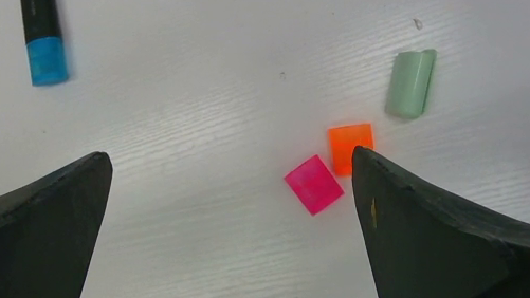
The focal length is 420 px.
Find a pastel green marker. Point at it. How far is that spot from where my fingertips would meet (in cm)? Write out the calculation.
Where the fingertips would meet: pixel (229, 160), depth ≈ 14.9 cm
Pastel green marker: pixel (413, 69), depth ≈ 24.7 cm
Ahead = object depth - fingertip depth = 24.7 - 14.9 = 9.8 cm
Right of the fingertips ≈ 10.5 cm
Down from the fingertips ≈ -4.1 cm
Straight-line distance = sqrt(ahead^2 + right^2 + down^2) = sqrt(9.8^2 + 10.5^2 + (-4.1)^2) = 14.9 cm
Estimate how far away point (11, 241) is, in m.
0.086
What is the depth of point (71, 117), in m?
0.313
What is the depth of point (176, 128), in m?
0.296
